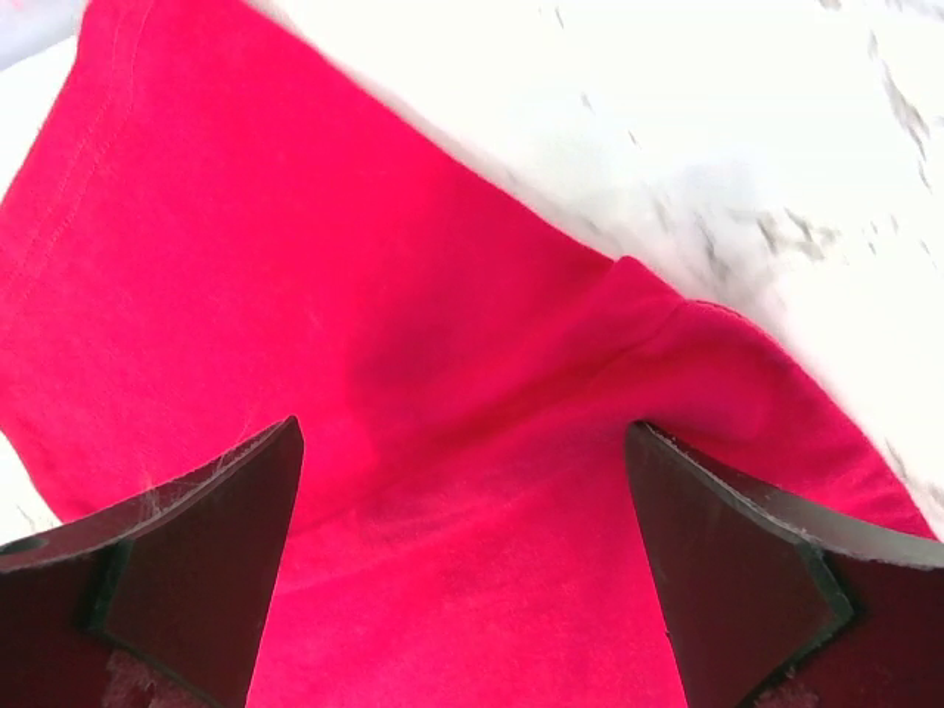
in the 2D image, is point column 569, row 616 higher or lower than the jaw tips Lower.
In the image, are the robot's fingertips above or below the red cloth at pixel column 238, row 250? Below.
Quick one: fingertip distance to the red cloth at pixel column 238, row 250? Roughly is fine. Approx. 9 centimetres.
